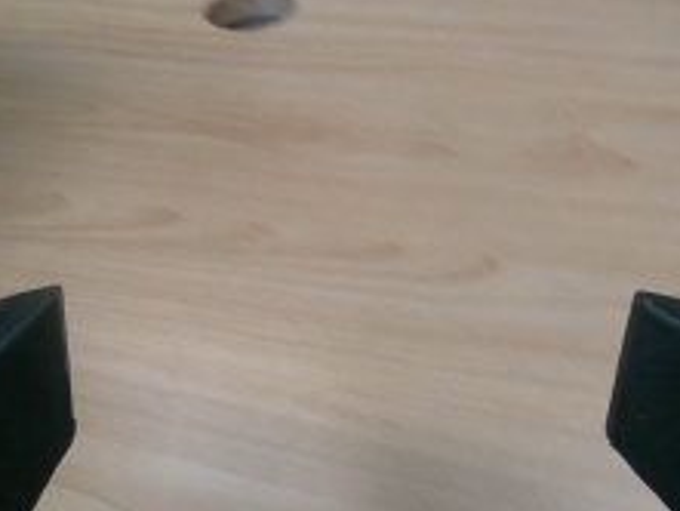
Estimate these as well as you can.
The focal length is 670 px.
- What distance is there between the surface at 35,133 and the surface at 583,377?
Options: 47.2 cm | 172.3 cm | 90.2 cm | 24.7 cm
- 24.7 cm
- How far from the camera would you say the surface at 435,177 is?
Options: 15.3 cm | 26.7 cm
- 26.7 cm
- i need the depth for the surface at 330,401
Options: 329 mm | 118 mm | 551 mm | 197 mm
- 197 mm
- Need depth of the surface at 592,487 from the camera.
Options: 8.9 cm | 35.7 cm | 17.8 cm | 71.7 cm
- 17.8 cm
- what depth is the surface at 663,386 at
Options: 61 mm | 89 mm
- 89 mm
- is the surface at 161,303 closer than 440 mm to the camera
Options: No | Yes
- Yes
